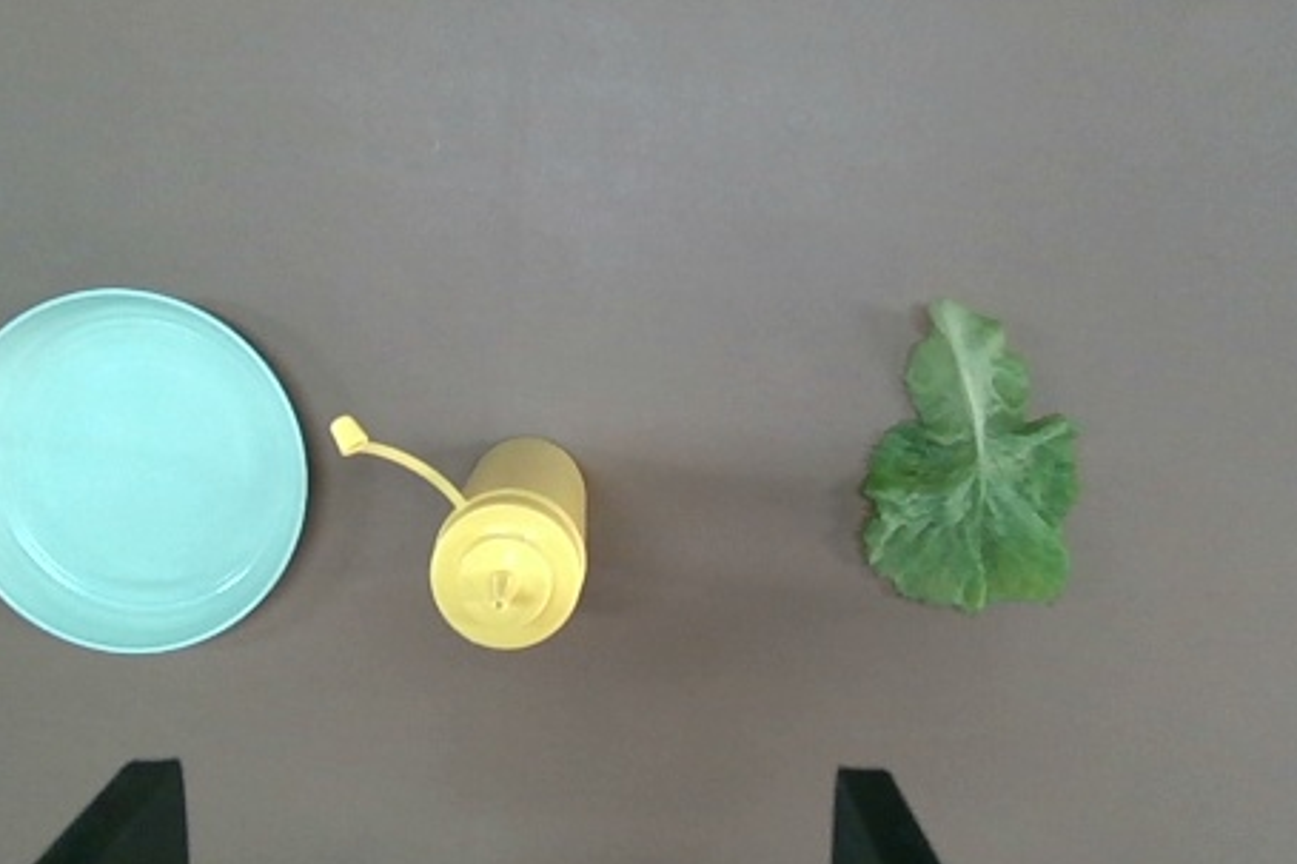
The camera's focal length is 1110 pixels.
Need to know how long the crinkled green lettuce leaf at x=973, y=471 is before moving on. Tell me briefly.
Approximately 156 millimetres.
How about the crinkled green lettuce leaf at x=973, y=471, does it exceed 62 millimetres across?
Yes.
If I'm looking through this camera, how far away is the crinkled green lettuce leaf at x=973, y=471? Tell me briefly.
Somewhere near 583 millimetres.
